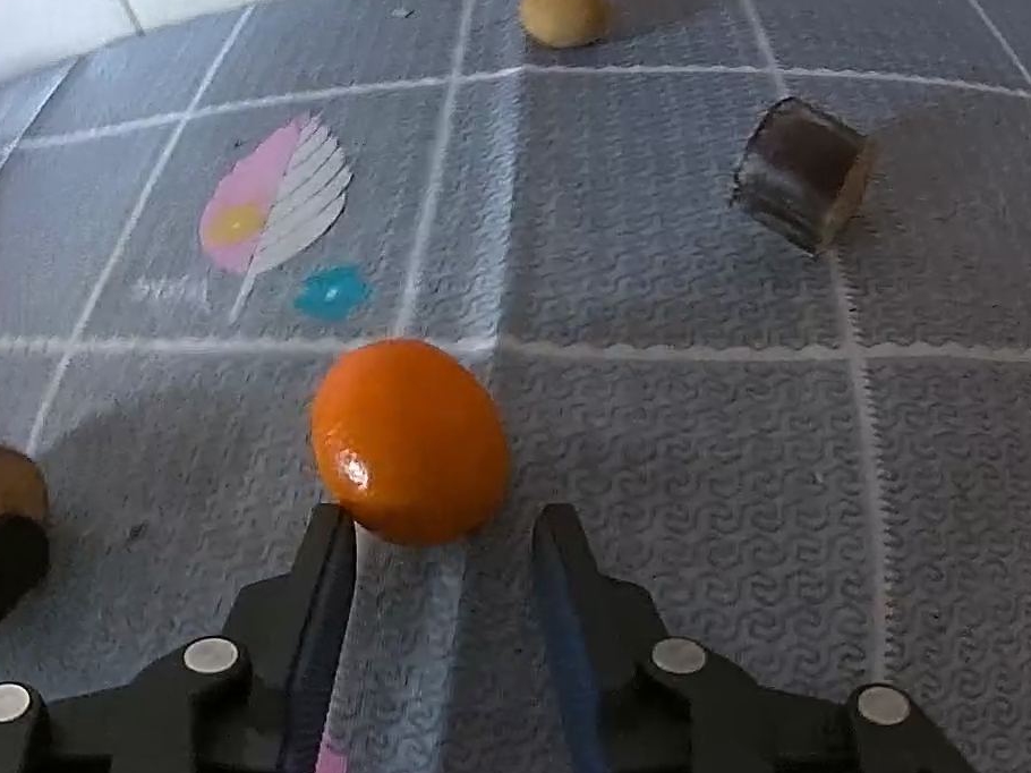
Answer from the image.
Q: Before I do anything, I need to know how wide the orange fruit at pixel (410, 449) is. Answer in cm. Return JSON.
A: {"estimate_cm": 3.3}
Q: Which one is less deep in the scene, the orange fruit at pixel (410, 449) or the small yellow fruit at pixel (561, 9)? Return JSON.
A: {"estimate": "orange fruit"}
